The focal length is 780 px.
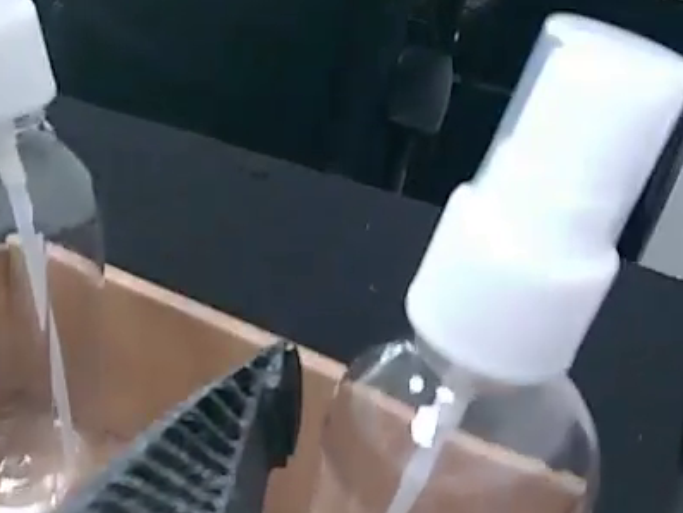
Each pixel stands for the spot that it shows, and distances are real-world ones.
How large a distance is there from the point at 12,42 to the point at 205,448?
0.265 ft

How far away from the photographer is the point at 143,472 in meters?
0.098

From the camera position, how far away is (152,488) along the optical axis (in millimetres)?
97

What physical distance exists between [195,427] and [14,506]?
0.348ft

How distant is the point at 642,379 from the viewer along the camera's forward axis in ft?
0.906

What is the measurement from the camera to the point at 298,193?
33.6cm

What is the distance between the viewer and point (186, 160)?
345 mm

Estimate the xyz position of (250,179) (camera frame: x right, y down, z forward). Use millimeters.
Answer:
(-40, -33, 339)

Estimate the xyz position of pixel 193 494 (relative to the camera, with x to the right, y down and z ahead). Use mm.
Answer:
(-18, 29, 97)

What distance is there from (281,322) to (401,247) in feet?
0.238

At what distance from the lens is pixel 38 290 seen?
0.161 metres

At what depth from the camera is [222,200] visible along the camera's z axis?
1.059 feet

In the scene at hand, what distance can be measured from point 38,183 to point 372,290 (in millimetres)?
161

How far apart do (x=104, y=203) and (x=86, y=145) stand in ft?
0.154

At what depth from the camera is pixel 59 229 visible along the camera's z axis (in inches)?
6.16

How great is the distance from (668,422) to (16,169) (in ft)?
0.707

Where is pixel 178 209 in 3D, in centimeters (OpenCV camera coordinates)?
(-6.5, -1.9, 31.3)

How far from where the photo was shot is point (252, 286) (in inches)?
11.10
